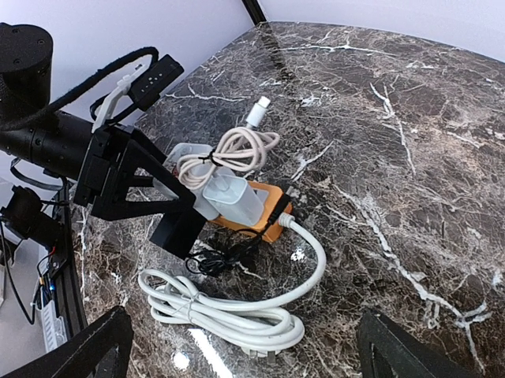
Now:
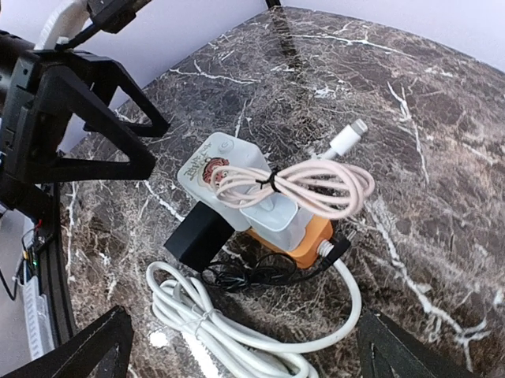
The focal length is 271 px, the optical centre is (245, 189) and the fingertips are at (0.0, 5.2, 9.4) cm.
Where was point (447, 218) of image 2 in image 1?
[437, 206]
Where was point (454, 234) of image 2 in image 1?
[444, 221]
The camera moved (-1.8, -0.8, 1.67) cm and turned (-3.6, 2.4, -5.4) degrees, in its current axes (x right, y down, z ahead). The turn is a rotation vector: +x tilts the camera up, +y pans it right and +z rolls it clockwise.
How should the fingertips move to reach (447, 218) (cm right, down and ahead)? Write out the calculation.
Same point in image 1: (437, 206)
Lens distortion: too large to triangulate
Depth ≈ 20.0 cm
Right of the camera ≈ 18.6 cm
Down from the camera ≈ 2.6 cm
From the fingertips = (right, down, depth) − fingertips = (18.6, 2.6, 20.0) − (0.0, 5.2, 9.4) = (18.6, -2.6, 10.6) cm
Between the fingers? no
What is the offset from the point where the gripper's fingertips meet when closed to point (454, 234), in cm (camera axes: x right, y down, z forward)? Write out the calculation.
Same point in image 1: (444, 221)
Lens distortion: too large to triangulate
Depth ≈ 19.0 cm
Right of the camera ≈ 18.7 cm
Down from the camera ≈ 4.0 cm
From the fingertips = (right, down, depth) − fingertips = (18.7, 4.0, 19.0) − (0.0, 5.2, 9.4) = (18.7, -1.2, 9.6) cm
Between the fingers? no
